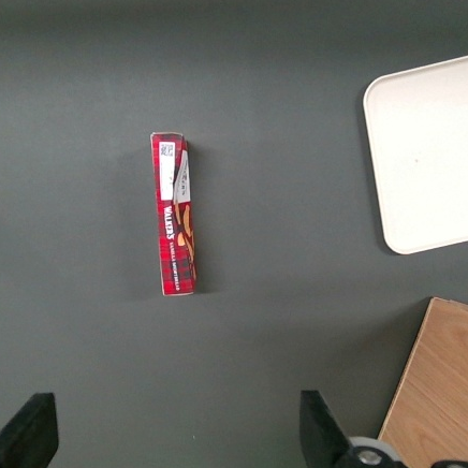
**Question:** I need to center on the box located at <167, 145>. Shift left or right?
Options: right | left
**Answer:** left

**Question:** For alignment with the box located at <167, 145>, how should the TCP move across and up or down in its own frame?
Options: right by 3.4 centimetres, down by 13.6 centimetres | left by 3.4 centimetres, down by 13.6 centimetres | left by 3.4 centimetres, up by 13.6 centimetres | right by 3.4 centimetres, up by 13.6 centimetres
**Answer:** left by 3.4 centimetres, up by 13.6 centimetres

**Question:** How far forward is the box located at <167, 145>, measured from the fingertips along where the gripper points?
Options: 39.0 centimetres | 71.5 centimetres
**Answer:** 39.0 centimetres

